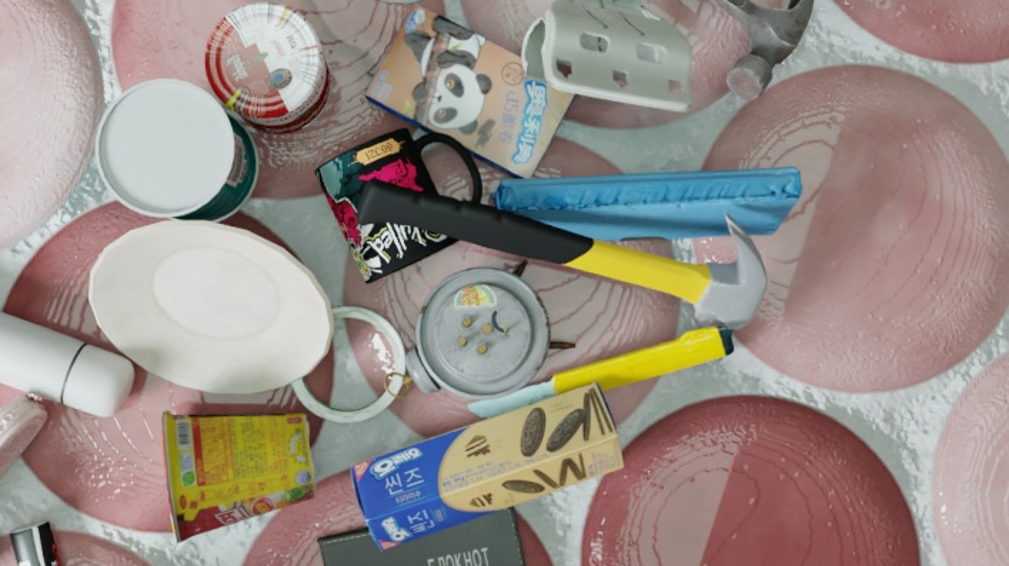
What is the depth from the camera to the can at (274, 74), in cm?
102.0
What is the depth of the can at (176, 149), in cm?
100.3
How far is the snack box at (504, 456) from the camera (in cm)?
101.9
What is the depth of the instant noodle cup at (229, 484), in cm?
101.7
